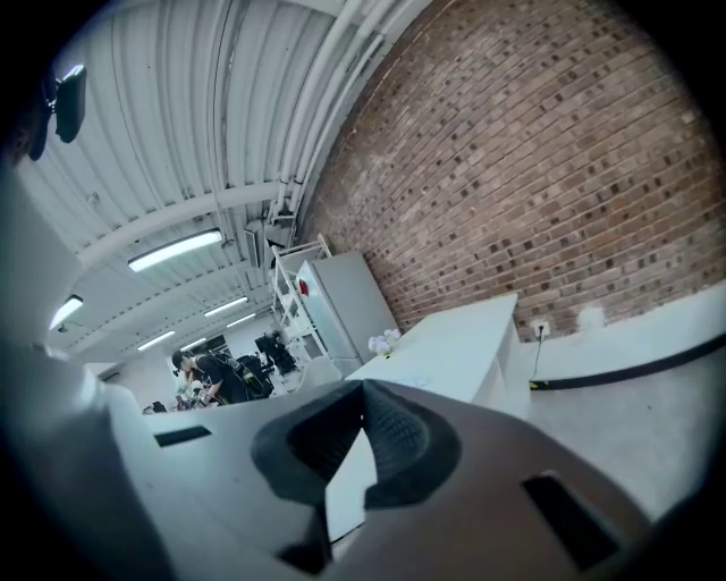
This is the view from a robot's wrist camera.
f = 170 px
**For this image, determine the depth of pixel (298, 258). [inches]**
~76.6 in.

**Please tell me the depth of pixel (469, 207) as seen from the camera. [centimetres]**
~83.3 cm.

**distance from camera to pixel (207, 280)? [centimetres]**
~281.1 cm.

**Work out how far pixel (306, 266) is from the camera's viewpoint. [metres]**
~1.308 m.

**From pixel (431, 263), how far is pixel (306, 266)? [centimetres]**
~94.7 cm.

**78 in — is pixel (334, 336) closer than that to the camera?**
Yes.

